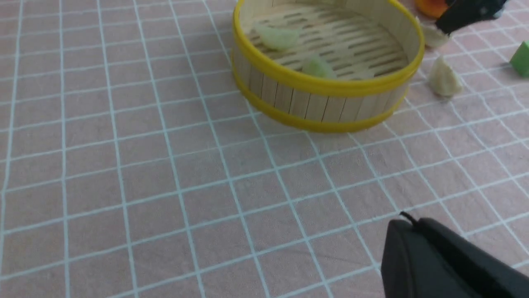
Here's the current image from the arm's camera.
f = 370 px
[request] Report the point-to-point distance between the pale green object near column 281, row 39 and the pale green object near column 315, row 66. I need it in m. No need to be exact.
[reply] approximately 0.06 metres
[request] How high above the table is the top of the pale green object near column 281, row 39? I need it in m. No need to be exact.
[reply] approximately 0.05 metres
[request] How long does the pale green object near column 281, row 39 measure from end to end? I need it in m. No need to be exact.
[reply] approximately 0.05 metres
